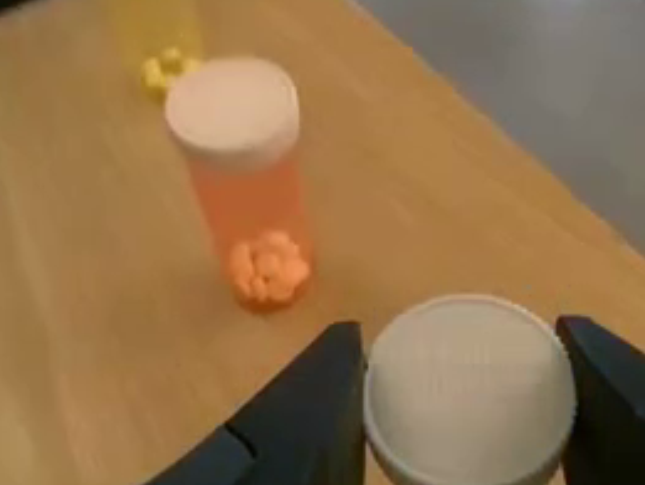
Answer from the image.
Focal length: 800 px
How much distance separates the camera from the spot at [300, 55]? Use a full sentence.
From the viewpoint of this photo, the spot at [300, 55] is 26.1 centimeters away.
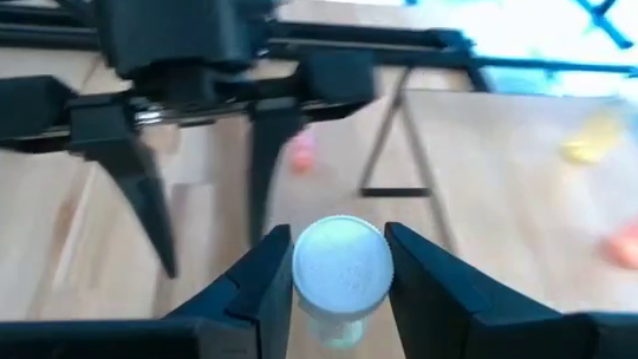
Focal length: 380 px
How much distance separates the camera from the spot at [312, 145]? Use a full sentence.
From the viewpoint of this photo, the spot at [312, 145] is 45.7 centimeters away.
